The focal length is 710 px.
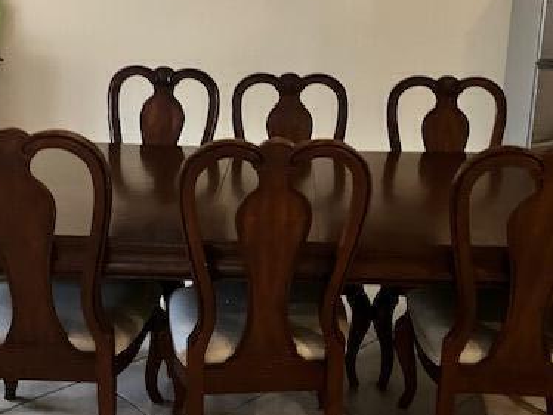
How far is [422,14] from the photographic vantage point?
378 cm

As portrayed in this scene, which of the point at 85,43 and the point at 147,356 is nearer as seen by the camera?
the point at 147,356

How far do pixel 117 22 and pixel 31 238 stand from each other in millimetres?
2509

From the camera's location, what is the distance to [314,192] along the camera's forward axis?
7.03 ft

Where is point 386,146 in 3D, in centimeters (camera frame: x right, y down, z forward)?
(64, -35, 408)

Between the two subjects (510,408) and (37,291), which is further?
(510,408)

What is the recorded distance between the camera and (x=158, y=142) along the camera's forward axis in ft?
9.31

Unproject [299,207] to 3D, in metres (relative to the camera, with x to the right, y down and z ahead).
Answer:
(0.05, 0.00, 1.58)

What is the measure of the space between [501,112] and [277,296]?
1428 millimetres

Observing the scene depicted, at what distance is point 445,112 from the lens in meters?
2.72

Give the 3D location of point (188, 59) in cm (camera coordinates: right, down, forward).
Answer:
(-49, -83, 392)

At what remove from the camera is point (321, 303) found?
177cm

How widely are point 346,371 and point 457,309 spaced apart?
724mm

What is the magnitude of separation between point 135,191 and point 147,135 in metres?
0.77

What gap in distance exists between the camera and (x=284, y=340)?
176 cm

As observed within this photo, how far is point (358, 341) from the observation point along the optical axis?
2.37 metres

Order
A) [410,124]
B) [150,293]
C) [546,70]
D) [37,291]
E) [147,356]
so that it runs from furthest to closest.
[410,124]
[546,70]
[147,356]
[150,293]
[37,291]

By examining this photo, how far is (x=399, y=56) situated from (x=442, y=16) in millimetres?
312

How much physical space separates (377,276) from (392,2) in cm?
243

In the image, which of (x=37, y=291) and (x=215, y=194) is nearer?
(x=37, y=291)

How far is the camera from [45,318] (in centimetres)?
176

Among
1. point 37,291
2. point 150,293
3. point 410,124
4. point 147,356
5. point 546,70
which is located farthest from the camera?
point 410,124

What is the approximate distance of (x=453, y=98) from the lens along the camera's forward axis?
2.69m
